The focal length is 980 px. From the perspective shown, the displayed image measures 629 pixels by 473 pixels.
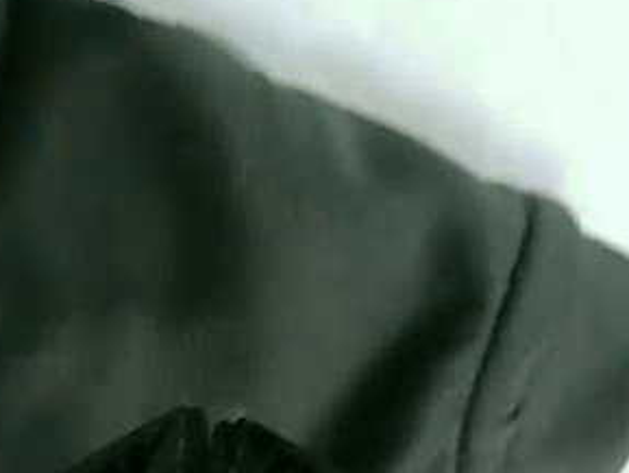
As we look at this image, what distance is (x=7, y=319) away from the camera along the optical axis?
15.4cm

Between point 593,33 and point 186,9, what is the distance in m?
0.07

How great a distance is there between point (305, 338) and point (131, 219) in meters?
0.04

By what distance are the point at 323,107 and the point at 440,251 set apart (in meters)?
0.03

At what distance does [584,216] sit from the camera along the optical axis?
0.594 ft

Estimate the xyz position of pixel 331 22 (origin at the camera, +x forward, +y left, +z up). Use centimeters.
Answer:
(17.1, -0.3, 3.6)

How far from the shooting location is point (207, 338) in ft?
0.53

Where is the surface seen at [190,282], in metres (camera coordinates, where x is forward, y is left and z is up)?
(0.159, 0.020, -0.007)

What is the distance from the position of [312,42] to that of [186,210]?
0.122 ft

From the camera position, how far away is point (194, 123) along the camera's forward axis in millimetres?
158

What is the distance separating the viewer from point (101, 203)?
0.16 meters

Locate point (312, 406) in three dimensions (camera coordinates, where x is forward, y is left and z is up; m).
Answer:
(0.166, 0.000, -0.029)

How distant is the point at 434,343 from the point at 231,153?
1.86 inches

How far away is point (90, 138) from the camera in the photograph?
0.512 ft

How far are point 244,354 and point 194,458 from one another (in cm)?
3.4

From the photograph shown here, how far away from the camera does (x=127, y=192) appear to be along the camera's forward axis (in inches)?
6.19

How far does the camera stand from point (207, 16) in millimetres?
167

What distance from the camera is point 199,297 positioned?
15.9cm
